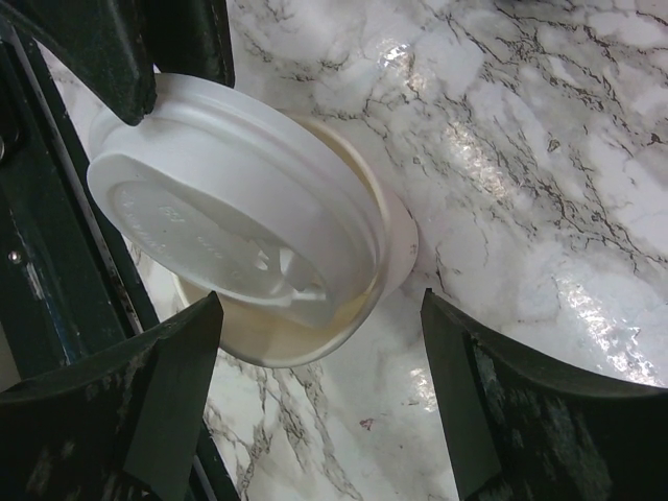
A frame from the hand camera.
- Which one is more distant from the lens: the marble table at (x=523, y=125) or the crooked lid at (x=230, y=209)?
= marble table
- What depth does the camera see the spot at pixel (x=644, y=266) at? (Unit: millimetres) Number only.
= 192
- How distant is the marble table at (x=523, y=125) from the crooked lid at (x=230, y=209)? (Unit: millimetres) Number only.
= 182
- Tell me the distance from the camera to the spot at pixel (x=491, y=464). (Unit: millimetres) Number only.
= 85
